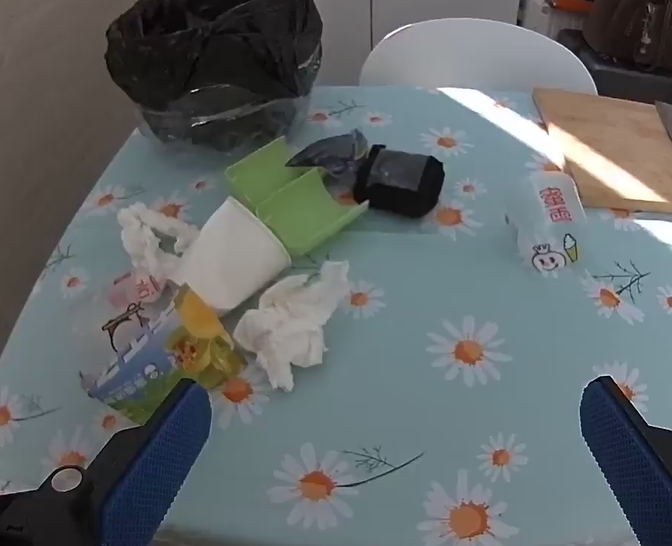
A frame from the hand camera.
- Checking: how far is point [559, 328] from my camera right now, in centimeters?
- 35 cm
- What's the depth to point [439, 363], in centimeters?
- 34 cm
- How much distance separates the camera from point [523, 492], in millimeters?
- 271 mm
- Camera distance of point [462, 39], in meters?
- 0.66 m
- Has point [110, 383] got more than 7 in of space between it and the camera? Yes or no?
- yes
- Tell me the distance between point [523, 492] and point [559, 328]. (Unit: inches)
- 6 in
